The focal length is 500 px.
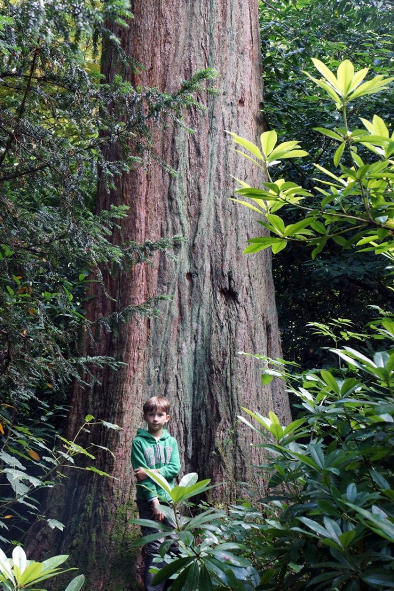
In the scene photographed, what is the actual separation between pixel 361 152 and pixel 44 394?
4.79 meters

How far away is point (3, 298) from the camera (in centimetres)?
318

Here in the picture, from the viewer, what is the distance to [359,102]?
6.29m

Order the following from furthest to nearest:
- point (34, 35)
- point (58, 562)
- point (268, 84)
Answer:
point (268, 84)
point (34, 35)
point (58, 562)

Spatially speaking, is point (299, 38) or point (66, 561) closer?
point (66, 561)

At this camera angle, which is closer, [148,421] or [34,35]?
[34,35]

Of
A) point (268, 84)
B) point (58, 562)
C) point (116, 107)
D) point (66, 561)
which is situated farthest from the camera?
point (268, 84)

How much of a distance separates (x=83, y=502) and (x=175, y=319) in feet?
5.27

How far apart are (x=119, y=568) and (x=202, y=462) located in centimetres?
98

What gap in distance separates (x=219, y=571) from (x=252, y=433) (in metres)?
2.79

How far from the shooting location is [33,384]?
11.8 feet

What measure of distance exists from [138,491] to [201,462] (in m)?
0.66

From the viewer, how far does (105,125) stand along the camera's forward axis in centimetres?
308

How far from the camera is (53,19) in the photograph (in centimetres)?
204

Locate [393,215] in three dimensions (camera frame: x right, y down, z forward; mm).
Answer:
(602, -247, 1544)

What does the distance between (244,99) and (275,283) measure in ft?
8.74

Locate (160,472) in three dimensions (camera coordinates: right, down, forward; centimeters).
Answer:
(-26, 127, 361)

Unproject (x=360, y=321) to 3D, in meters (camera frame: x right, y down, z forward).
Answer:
(2.13, 0.34, 6.58)

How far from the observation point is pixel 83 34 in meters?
1.81

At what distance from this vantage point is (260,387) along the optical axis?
4.38 m

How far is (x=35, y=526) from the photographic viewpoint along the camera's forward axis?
154 inches

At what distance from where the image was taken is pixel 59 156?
2.83 m

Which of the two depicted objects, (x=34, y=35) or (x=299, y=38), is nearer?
(x=34, y=35)
